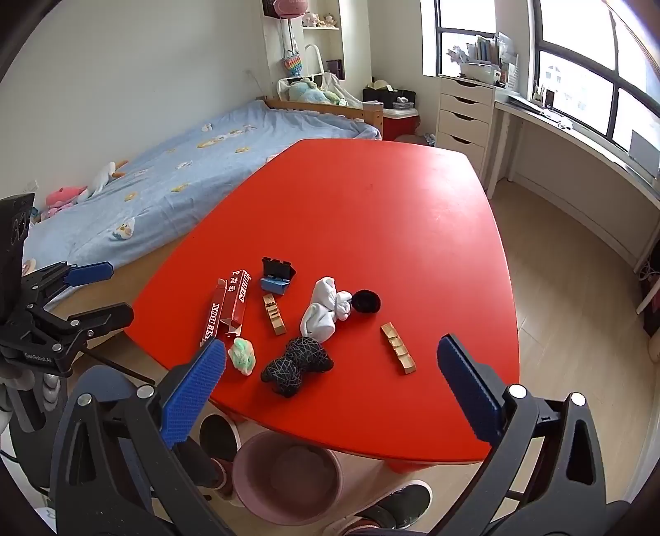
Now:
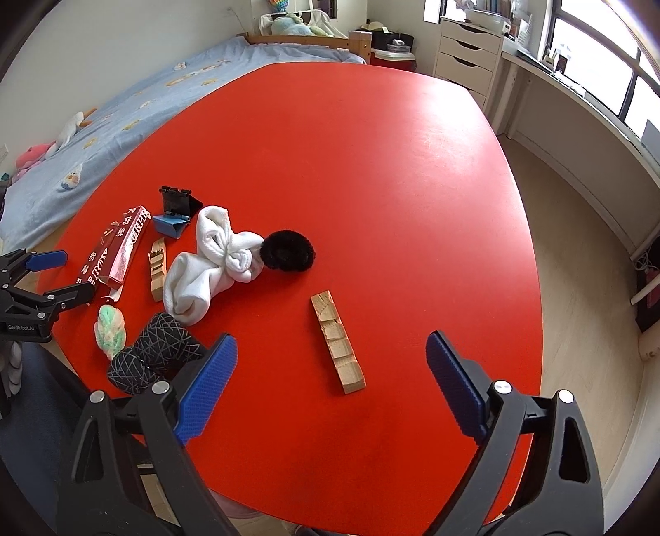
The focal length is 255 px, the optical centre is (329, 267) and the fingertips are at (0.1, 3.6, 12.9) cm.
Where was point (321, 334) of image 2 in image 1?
[390, 344]
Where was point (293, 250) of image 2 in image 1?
[370, 301]
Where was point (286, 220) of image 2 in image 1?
[356, 282]
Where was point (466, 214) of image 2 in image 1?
[467, 272]
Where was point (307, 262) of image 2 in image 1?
[378, 307]
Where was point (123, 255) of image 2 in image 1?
[237, 305]
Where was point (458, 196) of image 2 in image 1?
[461, 260]
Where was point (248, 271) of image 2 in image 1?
[347, 313]
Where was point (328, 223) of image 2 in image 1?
[383, 284]
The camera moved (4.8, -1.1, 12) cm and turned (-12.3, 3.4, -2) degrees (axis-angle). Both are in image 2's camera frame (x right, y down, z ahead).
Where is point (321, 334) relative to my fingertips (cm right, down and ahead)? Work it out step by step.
Same point in image 1: (390, 344)
Lens distortion: too large to triangulate
Depth ≈ 13.9 cm
Right of the camera ≈ -0.4 cm
Down from the camera ≈ 3.8 cm
From the fingertips = (right, down, depth) − fingertips = (-0.4, 3.8, 13.9) − (0.1, 3.6, 12.9) = (-0.5, 0.2, 1.0) cm
Is that point where the fingertips would close? maybe
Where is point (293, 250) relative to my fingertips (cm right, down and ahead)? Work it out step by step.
Same point in image 1: (370, 301)
Lens distortion: small
With the camera's turn undone = (370, 301) rotated by (12.3, -3.4, 2) degrees = (354, 247)
Parallax in x = 354 − 293 = 61 px
Pixels from centre = 354 − 329 = 25 px
Depth = (focal length × move right − pixels from centre × move ahead) / parallax = (255 × 4.8 − 25 × 12) / 61 = (1224 − 300) / 61 = 924 / 61 = 15.1 cm
Right of the camera = (x − centre x) × depth / focal length = (293 − 329) × 15.1 / 255 = -2.1 cm
Down from the camera = (y − centre y) × depth / focal length = (250 − 267) × 15.1 / 255 = -1.0 cm
From the fingertips = (right, down, depth) − fingertips = (-2.1, -1.0, 15.1) − (0.1, 3.6, 12.9) = (-2.2, -4.6, 2.2) cm
Is that point where the fingertips would close? no
